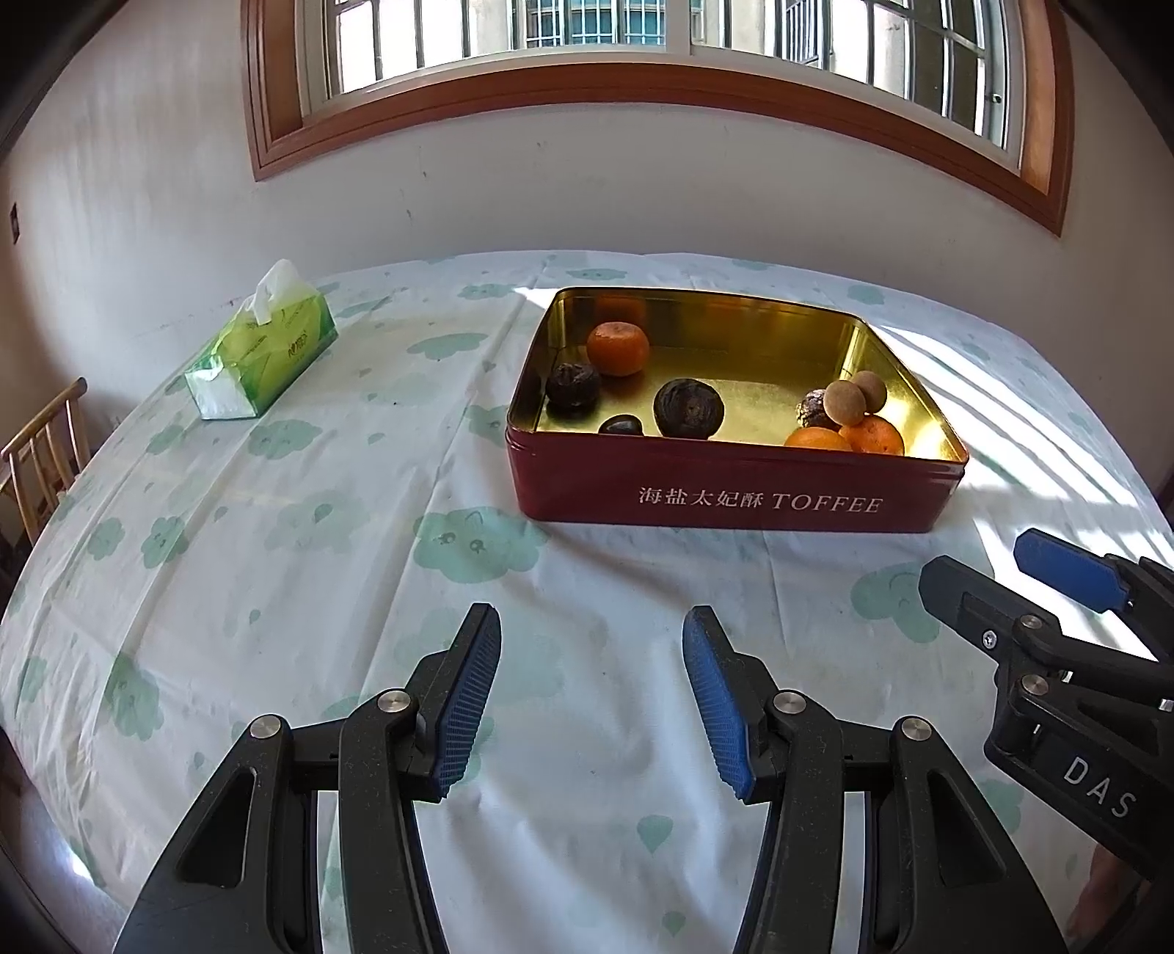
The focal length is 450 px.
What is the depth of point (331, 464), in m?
0.247
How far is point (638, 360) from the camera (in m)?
0.290
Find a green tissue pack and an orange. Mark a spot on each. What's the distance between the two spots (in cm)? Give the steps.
Green tissue pack: pixel (283, 326), depth ≈ 30.9 cm
Orange: pixel (617, 346), depth ≈ 28.3 cm
Gap in the image plane ≈ 29.3 cm
Depth gap = 30.9 − 28.3 = 2.6 cm
Total distance = √(gap in the image plane² + depth gap²) = √(29.3² + 2.6²) = 29.4 cm
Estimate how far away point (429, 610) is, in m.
0.179
